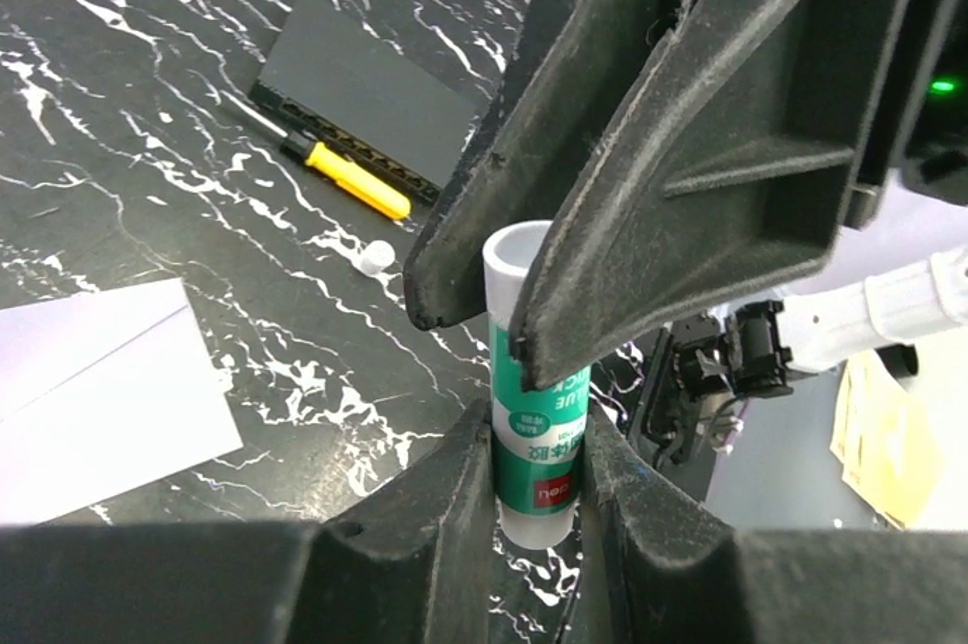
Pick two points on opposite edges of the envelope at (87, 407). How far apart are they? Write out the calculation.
Actual size ≈ 11.0 cm
Edges: (68, 298), (103, 498)
Size in the image = √((103 - 68)² + (498 - 298)²) = 203 px
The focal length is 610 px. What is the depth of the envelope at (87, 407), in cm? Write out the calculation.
Distance = focal length × actual size / size in the image = 610 × 11.0 / 203 = 33.1 cm
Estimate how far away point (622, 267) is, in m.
0.099
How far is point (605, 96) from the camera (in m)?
0.113
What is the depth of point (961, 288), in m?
0.443
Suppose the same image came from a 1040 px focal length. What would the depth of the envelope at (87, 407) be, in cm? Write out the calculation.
Distance = focal length × actual size / size in the image = 1040 × 11.0 / 203 = 56.4 cm
